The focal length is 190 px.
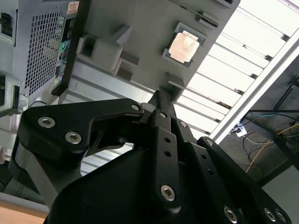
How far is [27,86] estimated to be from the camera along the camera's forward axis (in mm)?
237

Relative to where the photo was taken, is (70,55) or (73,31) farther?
(70,55)

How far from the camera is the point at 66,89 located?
36.5cm

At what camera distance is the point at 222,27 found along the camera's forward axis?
308mm

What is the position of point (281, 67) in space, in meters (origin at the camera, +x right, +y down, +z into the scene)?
(0.250, -0.082, 0.345)

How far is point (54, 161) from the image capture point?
67mm

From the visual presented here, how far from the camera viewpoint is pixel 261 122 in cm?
136.3

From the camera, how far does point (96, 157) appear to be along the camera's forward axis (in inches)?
19.52

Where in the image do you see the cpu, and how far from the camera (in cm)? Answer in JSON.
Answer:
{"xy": [186, 45], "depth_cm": 31.3}

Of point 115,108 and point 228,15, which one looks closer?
point 115,108

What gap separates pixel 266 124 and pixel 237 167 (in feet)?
4.96

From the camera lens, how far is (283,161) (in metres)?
1.58

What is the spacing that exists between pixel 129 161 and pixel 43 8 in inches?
8.31

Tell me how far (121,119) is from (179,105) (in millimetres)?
307

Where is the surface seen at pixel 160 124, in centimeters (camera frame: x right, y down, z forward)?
(0.7, 0.8, 11.0)

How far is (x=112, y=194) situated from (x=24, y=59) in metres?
0.21

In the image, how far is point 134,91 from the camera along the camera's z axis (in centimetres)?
38.7

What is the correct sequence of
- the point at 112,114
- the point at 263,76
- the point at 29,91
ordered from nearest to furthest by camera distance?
1. the point at 112,114
2. the point at 29,91
3. the point at 263,76
